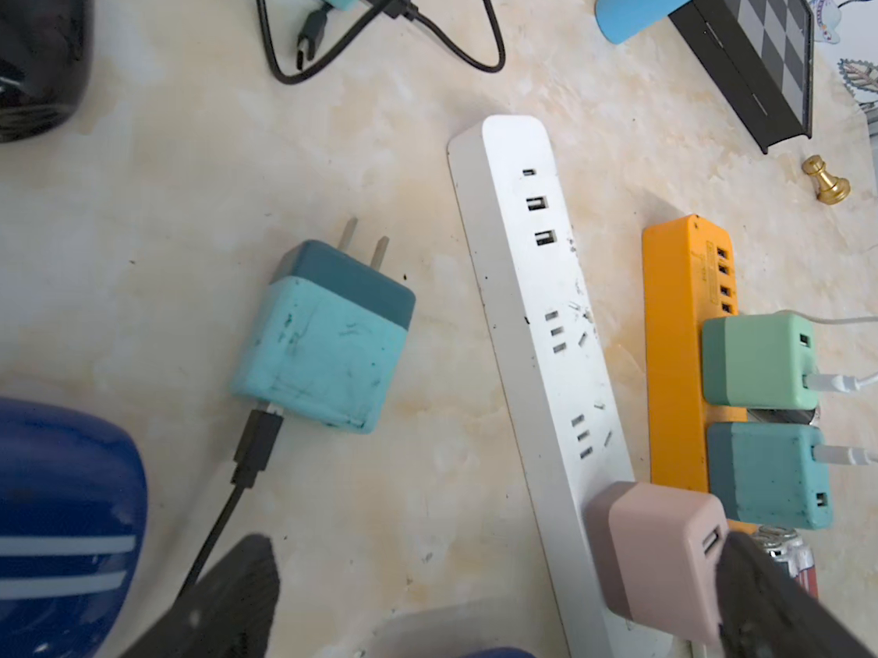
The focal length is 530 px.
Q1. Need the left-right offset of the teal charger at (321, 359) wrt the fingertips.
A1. left 5 cm

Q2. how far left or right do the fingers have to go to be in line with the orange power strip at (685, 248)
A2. right 10 cm

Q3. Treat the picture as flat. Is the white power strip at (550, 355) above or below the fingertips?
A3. above

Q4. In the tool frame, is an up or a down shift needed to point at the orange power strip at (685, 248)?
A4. down

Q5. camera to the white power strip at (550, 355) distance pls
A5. 21 cm

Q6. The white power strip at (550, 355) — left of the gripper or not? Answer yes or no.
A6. no

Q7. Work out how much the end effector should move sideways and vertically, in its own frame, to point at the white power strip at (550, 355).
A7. right 2 cm and down 4 cm

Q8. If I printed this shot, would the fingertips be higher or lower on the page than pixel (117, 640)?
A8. higher

